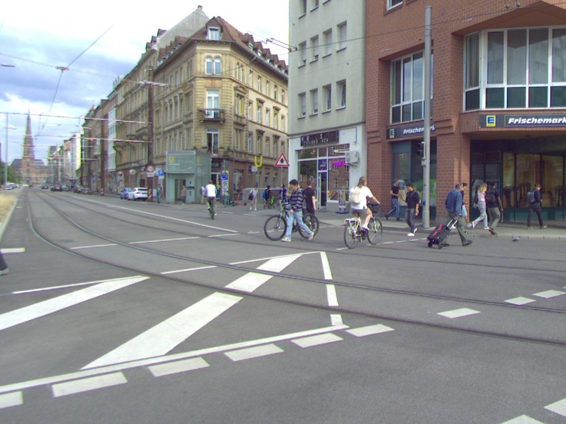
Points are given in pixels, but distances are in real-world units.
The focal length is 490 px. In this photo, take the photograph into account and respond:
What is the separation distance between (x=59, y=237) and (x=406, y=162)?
15980mm

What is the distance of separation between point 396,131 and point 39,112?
36446 millimetres

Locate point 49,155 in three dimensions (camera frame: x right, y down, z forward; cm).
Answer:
(-3593, -852, 8067)

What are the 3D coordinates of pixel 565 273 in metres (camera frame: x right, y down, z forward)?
(4.93, 1.05, 8.04)

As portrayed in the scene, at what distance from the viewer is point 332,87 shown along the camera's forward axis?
85.1 ft

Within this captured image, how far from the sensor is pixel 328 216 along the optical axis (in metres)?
22.2

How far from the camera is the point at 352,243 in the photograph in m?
13.0

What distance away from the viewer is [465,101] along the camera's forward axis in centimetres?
1829

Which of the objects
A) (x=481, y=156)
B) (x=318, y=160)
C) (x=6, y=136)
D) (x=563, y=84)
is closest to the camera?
(x=563, y=84)

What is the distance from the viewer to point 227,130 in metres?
49.3

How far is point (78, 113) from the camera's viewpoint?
47.4m

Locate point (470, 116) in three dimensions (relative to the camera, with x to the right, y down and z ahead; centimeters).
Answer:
(719, -352, 1782)

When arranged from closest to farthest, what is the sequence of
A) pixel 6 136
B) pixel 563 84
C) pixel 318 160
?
pixel 563 84
pixel 318 160
pixel 6 136

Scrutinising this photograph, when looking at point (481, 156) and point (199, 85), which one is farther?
point (199, 85)

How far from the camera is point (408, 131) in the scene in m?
21.1

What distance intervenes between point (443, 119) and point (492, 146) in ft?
12.0

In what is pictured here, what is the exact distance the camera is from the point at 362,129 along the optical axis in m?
23.6

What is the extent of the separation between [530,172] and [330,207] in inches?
411

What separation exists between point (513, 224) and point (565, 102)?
15.8ft

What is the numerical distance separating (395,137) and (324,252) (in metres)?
12.4

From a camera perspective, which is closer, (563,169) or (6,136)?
(563,169)

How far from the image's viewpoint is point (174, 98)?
56.2 metres

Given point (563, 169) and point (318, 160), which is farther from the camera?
point (318, 160)
